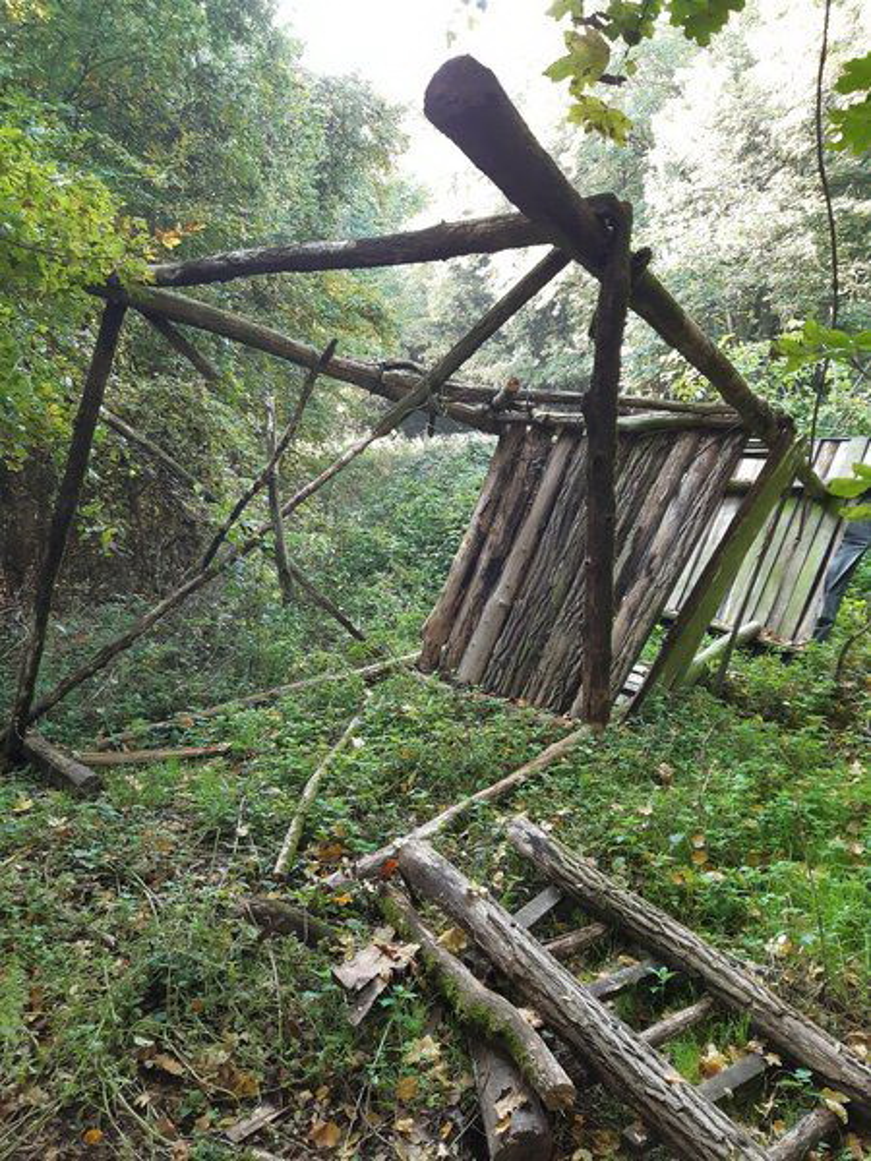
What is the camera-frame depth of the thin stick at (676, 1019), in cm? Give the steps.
Edge pixels: (643, 1041), (712, 1000)
Physical size across the view ≈ 30.7 cm
Apparent size = √((712 − 643)² + (1041 − 1000)²) = 80 px
Focal length ≈ 750 px
Depth = focal length × physical size / apparent size = 750 × 30.7 / 80 = 287.8 cm
